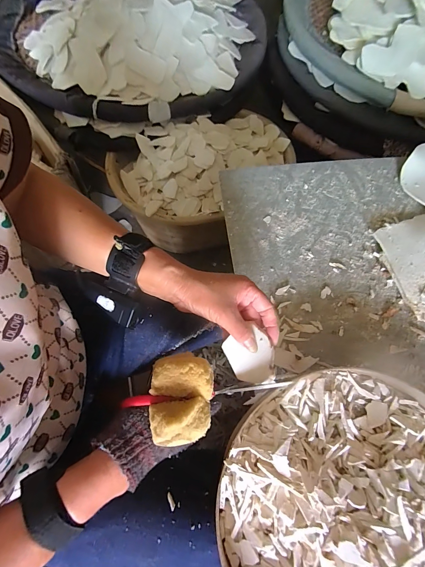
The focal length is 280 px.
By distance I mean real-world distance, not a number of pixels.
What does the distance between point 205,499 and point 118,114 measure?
98.8 centimetres

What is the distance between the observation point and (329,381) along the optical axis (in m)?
0.353

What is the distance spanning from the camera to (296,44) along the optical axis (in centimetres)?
91.6

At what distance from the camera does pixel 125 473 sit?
24.0 centimetres

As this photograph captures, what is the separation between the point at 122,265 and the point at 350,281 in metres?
0.337

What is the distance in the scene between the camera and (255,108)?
101.2 cm

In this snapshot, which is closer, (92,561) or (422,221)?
(92,561)

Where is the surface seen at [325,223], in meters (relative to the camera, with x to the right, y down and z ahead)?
(0.191, -0.098, 0.472)

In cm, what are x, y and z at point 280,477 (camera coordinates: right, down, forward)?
(7.3, 20.9, 28.4)

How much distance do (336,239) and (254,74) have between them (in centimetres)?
87.5

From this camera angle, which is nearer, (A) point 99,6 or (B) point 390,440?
(B) point 390,440

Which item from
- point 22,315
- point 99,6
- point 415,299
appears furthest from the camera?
point 99,6

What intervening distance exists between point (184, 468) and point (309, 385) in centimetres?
21.5

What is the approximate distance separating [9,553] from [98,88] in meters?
1.064

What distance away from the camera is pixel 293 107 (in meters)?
0.982

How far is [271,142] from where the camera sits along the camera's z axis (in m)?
0.946

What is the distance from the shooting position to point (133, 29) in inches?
34.10

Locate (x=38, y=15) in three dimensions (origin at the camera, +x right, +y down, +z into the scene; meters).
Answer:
(-0.606, -0.930, 1.046)

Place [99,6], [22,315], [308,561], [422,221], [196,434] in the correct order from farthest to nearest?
[99,6] > [422,221] > [308,561] > [196,434] > [22,315]

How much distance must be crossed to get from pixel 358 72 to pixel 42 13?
108.7cm

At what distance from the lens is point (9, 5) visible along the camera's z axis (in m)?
1.090

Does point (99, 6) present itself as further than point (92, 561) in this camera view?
Yes

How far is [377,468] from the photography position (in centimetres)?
29.8
